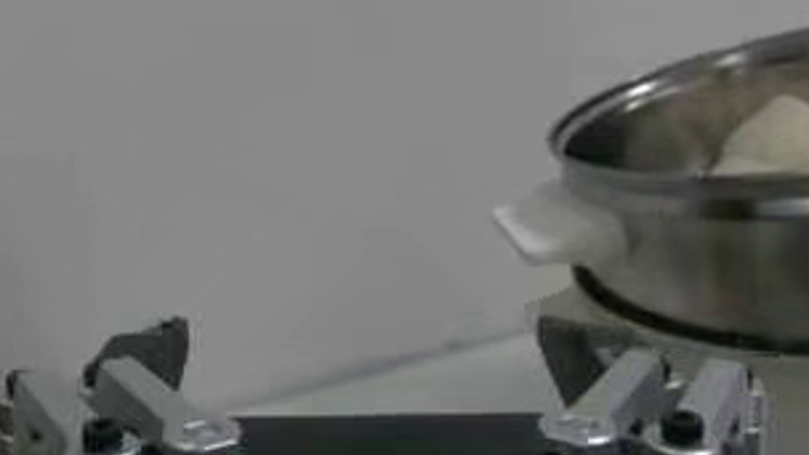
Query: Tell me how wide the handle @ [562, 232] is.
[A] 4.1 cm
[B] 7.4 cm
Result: A
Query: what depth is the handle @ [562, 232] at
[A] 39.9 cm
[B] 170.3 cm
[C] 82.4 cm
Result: A
